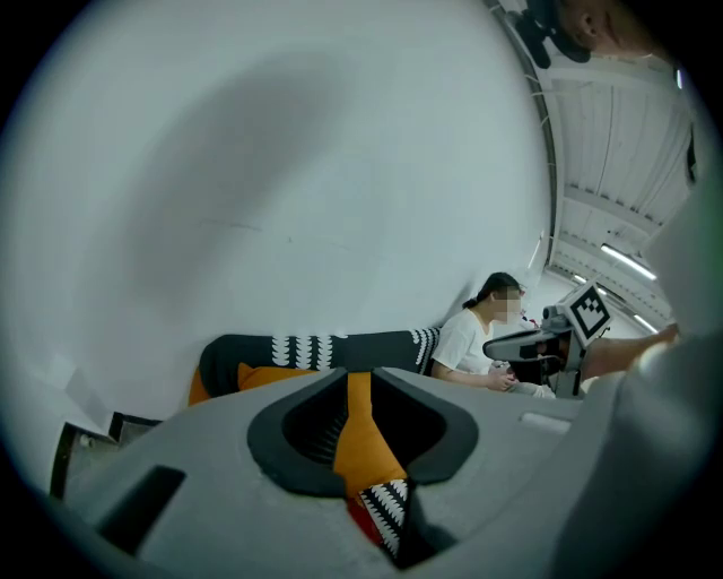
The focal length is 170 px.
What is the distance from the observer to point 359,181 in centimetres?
37.2

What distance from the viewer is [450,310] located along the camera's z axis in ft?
3.10

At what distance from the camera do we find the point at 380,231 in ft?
1.53

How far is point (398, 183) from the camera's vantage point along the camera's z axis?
0.42 metres

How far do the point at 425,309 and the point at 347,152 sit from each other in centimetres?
69.4

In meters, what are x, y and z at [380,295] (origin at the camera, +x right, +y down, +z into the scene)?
(0.060, 0.029, 0.579)

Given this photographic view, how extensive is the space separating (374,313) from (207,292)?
1.635 ft

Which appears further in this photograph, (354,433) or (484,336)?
(484,336)

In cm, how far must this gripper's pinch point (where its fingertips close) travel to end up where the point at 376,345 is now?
54.8

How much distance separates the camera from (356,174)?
1.181ft

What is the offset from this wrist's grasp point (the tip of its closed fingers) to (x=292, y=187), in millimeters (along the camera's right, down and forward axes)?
(-154, -260, 198)

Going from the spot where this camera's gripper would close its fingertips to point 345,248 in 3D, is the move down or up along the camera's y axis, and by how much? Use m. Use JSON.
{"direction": "up", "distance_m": 0.155}

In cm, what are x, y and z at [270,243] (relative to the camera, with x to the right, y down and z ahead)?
(-20.0, -9.5, 33.8)

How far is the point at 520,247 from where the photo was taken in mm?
1302

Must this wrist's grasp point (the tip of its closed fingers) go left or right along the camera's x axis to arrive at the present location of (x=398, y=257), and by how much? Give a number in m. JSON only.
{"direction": "right", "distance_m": 0.108}

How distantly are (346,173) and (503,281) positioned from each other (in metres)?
0.95

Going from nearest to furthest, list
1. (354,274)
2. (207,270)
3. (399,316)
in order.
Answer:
(207,270)
(354,274)
(399,316)

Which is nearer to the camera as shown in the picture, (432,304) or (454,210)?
(454,210)

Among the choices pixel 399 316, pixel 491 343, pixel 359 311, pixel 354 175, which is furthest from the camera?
pixel 399 316

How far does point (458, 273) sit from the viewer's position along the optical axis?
2.623 ft

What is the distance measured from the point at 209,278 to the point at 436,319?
970 millimetres

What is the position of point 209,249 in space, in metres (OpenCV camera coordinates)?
(-0.310, -0.077, 0.273)

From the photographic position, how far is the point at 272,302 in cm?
39.8

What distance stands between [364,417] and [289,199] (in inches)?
22.98

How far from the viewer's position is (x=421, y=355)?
0.81 metres

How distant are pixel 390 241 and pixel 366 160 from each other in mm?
234

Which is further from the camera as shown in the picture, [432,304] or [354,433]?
[432,304]
